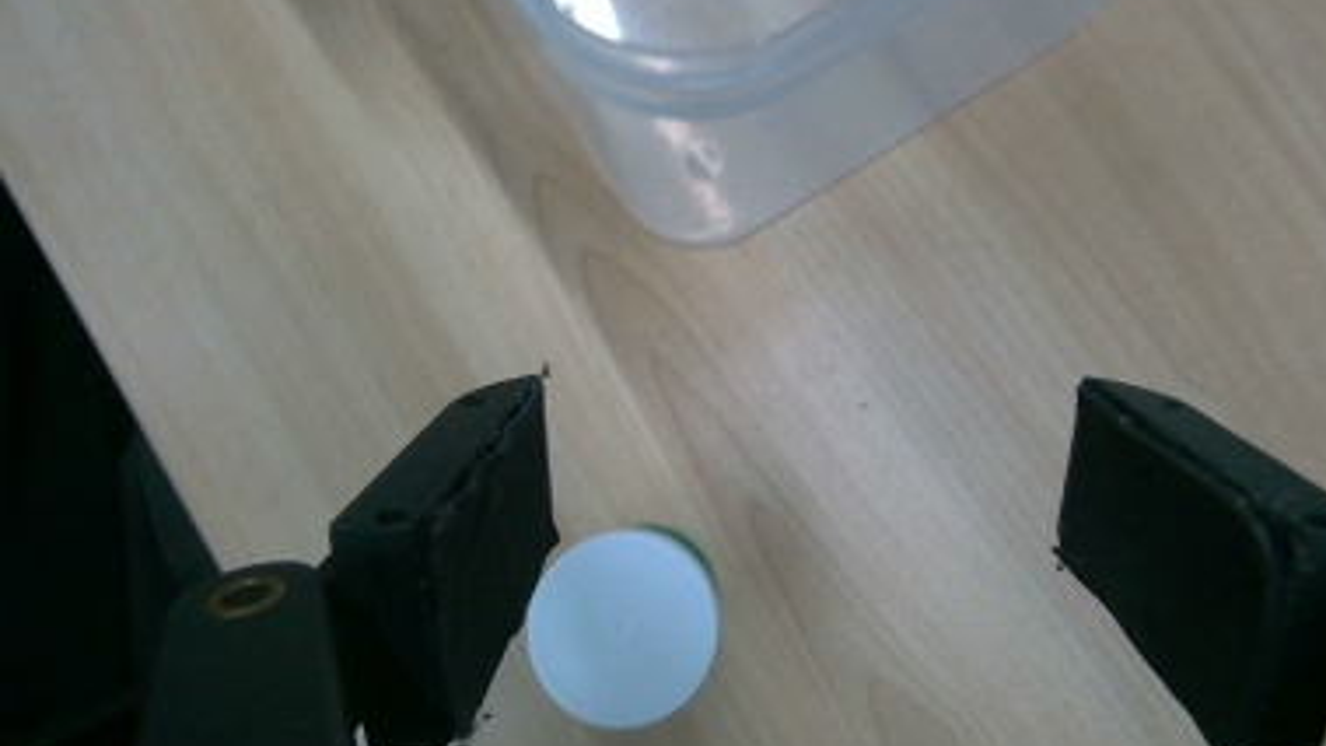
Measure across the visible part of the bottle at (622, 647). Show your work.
Physical size ≈ 4.0 cm
Endpoints: (622, 530), (622, 730)
Apparent size = 730 - 530 = 200 px
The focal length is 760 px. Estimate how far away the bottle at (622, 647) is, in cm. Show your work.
Depth = focal length * physical size / apparent size = 760 * 4.0 / 200 = 15.2 cm
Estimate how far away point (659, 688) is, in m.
0.157
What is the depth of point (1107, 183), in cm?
23.4
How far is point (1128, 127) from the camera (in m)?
0.238
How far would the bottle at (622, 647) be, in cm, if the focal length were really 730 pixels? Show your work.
Depth = focal length * physical size / apparent size = 730 * 4.0 / 200 = 14.6 cm
